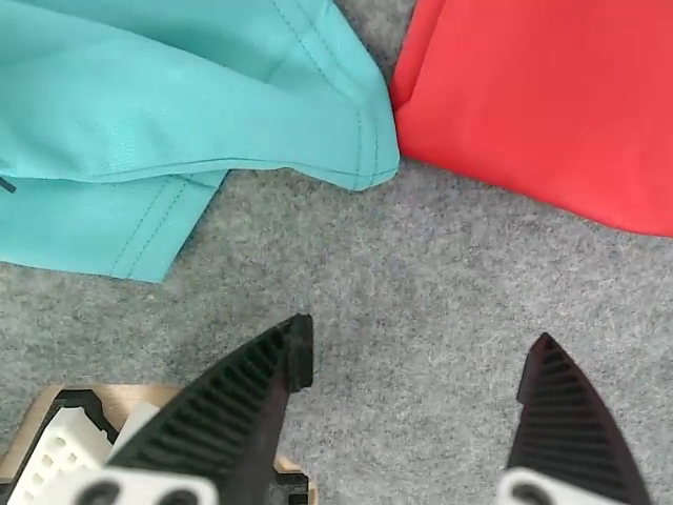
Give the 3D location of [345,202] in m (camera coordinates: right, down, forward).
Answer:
(-0.001, -0.021, 0.198)

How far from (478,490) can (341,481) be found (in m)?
0.074

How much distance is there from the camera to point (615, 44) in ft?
0.586

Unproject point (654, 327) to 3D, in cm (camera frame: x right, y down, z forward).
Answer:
(15.0, 3.6, 23.2)

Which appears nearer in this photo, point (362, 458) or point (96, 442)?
point (96, 442)

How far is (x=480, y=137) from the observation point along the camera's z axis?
0.178m

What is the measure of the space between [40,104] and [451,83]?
0.494ft

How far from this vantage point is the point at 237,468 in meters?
0.083

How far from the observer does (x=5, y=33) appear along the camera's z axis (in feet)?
0.549

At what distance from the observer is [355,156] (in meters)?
0.178

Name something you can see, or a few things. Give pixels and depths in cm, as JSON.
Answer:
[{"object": "red shirt", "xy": [547, 106], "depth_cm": 18.0}]

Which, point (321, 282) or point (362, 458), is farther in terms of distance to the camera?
point (362, 458)

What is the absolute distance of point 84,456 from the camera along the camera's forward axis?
7.93 inches

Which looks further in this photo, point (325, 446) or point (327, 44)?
point (325, 446)

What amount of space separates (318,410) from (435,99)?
15.0 cm

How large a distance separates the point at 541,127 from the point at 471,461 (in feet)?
0.551

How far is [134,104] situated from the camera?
6.92 inches

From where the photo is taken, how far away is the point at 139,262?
0.644 ft
